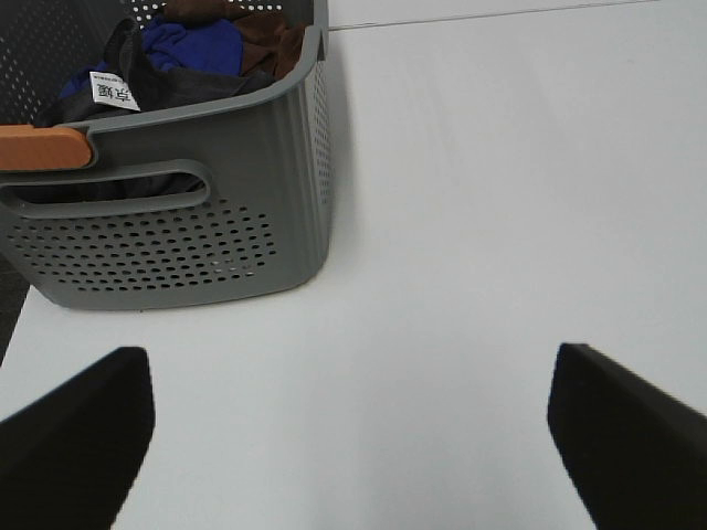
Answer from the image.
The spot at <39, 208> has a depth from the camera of 33.0 centimeters.
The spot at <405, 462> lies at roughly 34.8 centimeters from the camera.
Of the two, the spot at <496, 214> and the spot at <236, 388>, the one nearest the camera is the spot at <236, 388>.
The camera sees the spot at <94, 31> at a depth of 59.2 centimeters.
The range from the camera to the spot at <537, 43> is 64.9 centimeters.
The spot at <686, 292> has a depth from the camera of 41.7 centimeters.
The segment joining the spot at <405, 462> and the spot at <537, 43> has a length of 51.5 centimeters.
